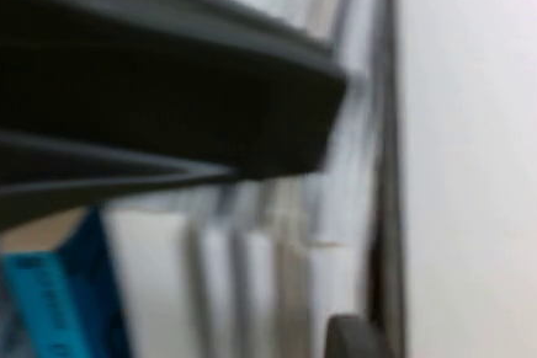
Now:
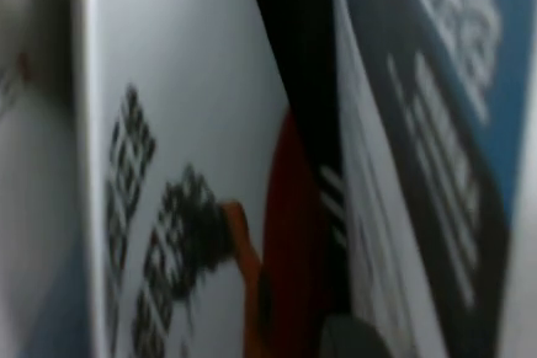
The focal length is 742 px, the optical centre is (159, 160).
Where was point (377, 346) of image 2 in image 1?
on the gripper
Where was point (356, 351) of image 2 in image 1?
on the gripper
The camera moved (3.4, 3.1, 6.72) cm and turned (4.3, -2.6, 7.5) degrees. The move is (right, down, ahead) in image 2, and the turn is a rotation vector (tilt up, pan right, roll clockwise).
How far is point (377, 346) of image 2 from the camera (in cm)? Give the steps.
Same point in image 1: it moves with the camera, so can't triangulate
Depth ≈ 10.1 cm
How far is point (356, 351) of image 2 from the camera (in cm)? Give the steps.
Same point in image 1: it moves with the camera, so can't triangulate
Depth ≈ 9.8 cm
